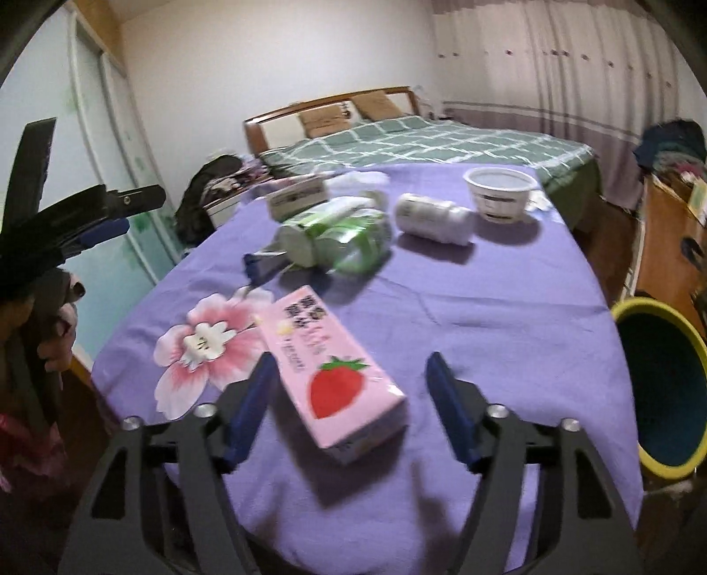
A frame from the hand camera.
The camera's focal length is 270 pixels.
If I'm looking through this camera, how far away is the purple flowered cloth (metres)? Number only.
0.180

Give me the range from the camera to the small box. (Unit: metres) Number only.
0.302

What's the distance to the pink strawberry milk carton from the camera position (metres)? Number only.
0.143

Edge to edge, how wide is the pink strawberry milk carton (metres)? Number only.
0.049

What is the true 3D distance from the small box seen at (298,197) to the white bottle seen at (433,219) (metres)? Number only.
0.155

How far is the pink strawberry milk carton seen at (332,372) away from the white cup seen at (502,195) (metres)? Number only.
0.261

